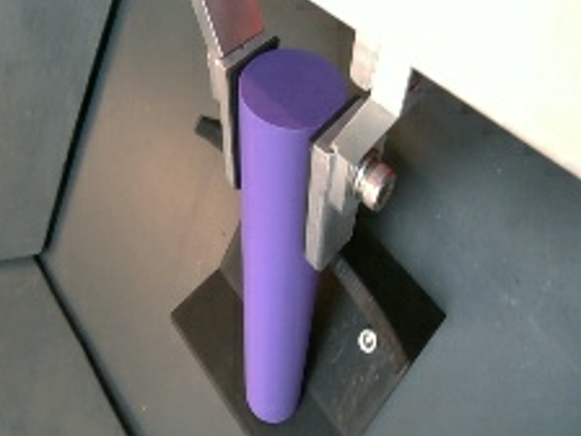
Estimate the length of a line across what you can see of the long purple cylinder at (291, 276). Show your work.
Real size ≈ 15.0 cm
Edge pixels: (291, 50), (291, 413)
Size in the image = 413 - 50 = 363 px
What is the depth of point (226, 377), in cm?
24.3
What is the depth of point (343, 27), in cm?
21.9
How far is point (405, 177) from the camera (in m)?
0.21
